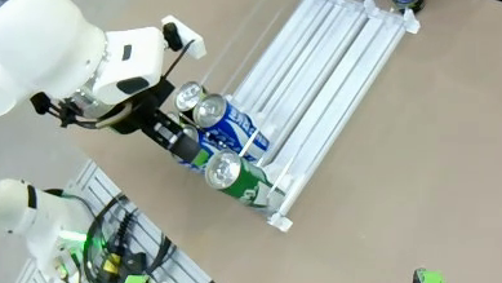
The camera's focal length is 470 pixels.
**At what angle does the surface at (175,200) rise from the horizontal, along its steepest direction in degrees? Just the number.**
0

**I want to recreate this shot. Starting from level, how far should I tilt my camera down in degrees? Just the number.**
52

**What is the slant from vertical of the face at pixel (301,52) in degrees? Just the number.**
90

